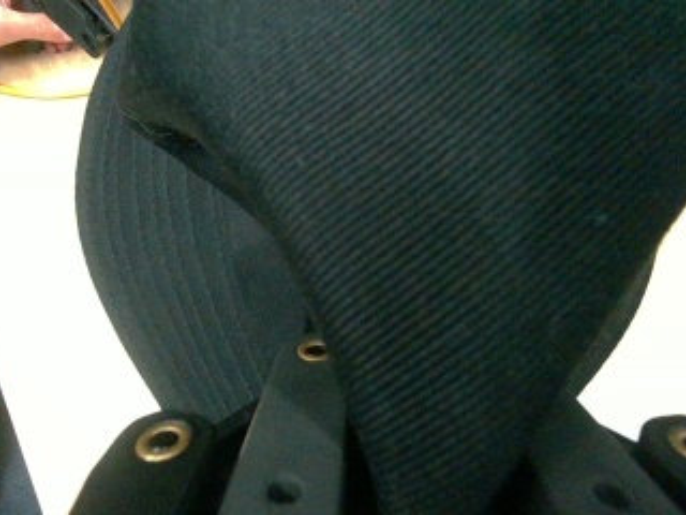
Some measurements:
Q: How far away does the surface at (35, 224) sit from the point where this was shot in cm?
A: 39.0
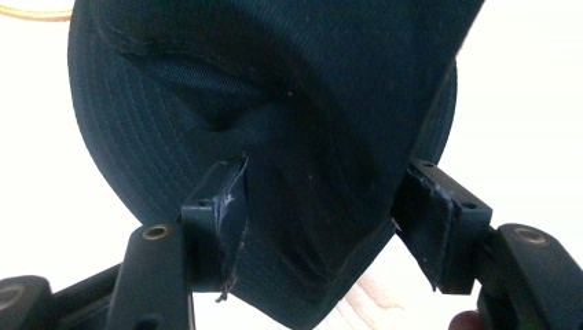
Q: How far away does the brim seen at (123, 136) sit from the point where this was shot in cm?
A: 17.1
